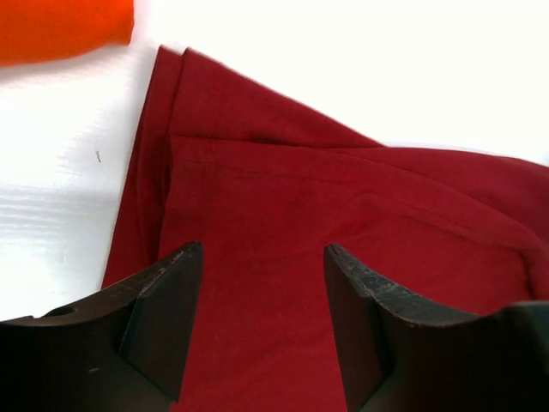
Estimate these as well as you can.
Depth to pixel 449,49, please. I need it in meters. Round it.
about 0.29m
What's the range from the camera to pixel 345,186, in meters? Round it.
about 0.25m
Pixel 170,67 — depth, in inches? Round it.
about 7in
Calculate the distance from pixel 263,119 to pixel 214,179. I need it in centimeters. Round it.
about 5cm
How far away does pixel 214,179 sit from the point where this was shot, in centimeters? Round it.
about 20cm
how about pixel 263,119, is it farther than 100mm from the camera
yes
